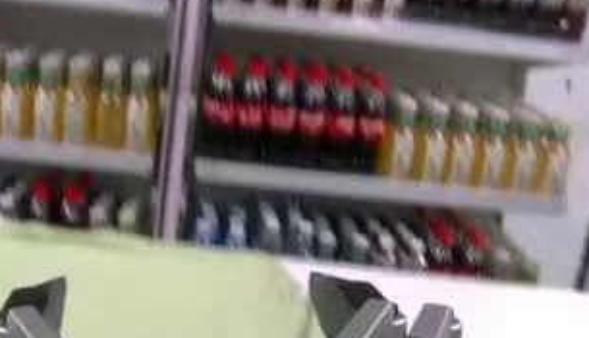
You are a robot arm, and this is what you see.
Where along the depth axis is point x=244, y=215, counting from the camera?

That's 1.62 m.

From this vantage point, how far off is point x=284, y=192?

1.74 m or so.

What's the camera's distance to point x=313, y=12?

Maybe 1.50 m.

how far away is point x=313, y=221 from the camera in this shot

I'd say 1.63 m.

